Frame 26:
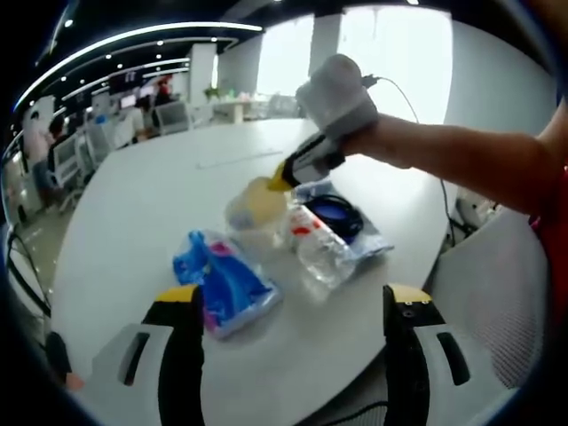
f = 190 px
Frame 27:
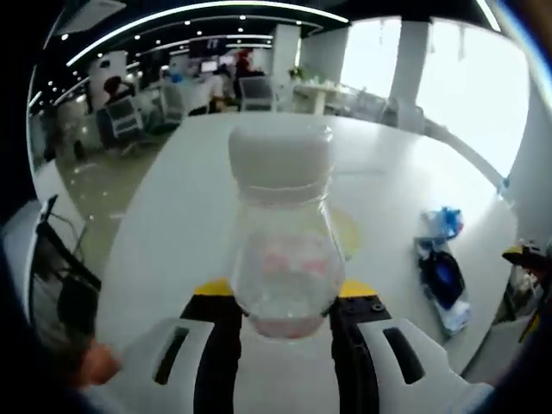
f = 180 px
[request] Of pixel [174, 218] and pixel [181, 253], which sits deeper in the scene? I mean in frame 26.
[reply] pixel [174, 218]
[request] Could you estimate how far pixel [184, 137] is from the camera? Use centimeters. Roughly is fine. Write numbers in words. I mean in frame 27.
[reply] fifty-eight centimetres
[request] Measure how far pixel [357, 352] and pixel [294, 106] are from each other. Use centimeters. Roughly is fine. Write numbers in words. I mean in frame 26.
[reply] three hundred two centimetres
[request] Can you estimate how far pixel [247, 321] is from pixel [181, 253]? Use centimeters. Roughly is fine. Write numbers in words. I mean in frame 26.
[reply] fifteen centimetres
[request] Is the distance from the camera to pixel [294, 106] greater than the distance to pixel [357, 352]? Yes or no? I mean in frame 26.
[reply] yes
